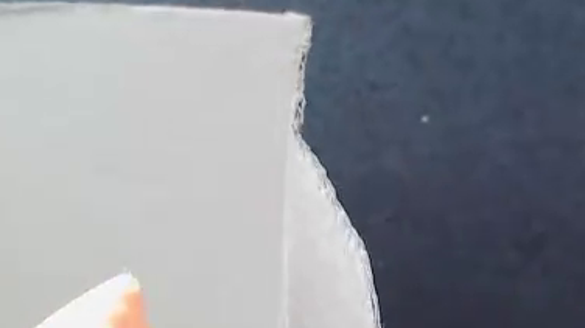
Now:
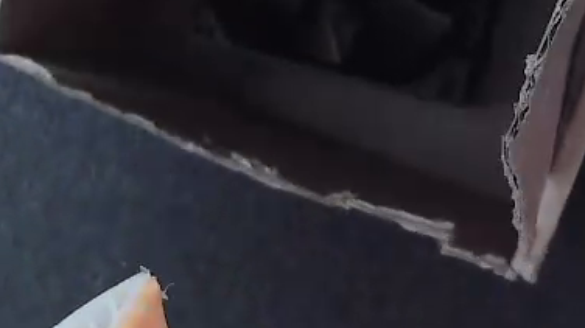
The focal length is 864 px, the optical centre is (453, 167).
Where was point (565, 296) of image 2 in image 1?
out of view
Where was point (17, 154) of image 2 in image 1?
out of view
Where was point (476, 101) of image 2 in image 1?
out of view
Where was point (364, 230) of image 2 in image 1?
out of view
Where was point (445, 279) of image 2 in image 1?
out of view
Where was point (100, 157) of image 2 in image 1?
out of view
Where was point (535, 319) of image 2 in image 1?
out of view
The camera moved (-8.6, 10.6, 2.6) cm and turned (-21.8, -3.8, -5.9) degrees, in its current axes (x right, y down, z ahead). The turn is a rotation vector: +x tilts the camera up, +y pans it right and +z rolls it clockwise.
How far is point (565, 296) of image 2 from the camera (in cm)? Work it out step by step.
Same point in image 1: out of view, so can't triangulate
Depth ~ 28.5 cm
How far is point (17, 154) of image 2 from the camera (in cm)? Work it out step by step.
Same point in image 1: out of view, so can't triangulate
Depth ~ 31.5 cm
